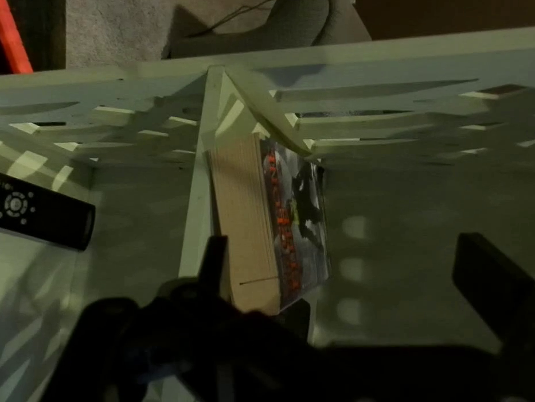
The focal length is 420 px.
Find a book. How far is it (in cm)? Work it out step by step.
Pixel: (268, 191)
Endpoints: (261, 136), (286, 307)
Span in the image = sqrt((286 - 261)^2 + (307 - 136)^2) = 173 px
Actual span ≈ 10.3 cm
Distance = focal length * actual span / span in the image = 420 * 10.3 / 173 = 25.0 cm
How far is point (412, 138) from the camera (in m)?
0.344
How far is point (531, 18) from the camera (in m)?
2.071
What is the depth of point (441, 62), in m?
0.226
